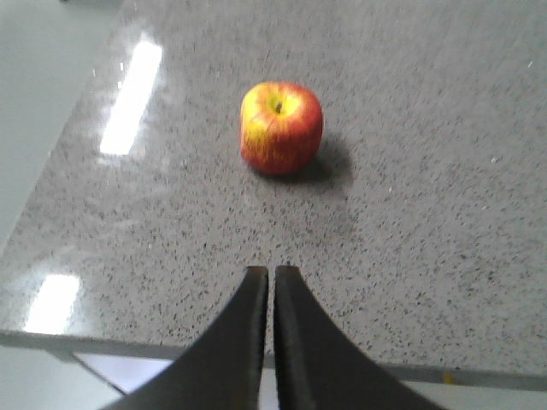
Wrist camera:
**Question:** is the spot at pixel 242,230 closer than 200 mm to the camera
Answer yes or no.
**Answer:** No

**Question:** What distance separates the spot at pixel 56,345 from the camera?
**Answer:** I'd say 292 mm.

**Question:** Say the depth of the spot at pixel 370,68.
**Answer:** 459 mm from the camera.

**Question:** From where this photo was taken, how far away is the spot at pixel 208,330?
**Answer:** Looks like 83 mm.

